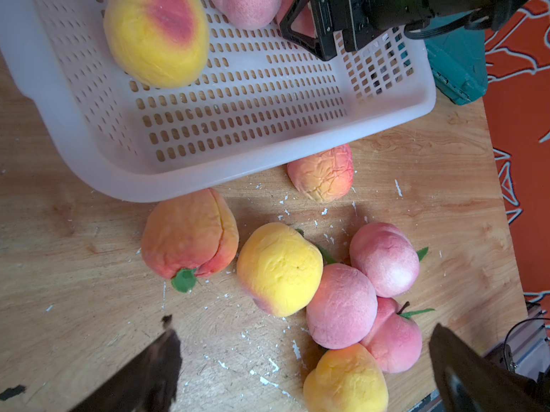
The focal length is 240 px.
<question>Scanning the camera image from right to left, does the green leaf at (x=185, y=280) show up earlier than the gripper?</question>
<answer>no</answer>
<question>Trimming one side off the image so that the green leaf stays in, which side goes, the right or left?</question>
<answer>right</answer>
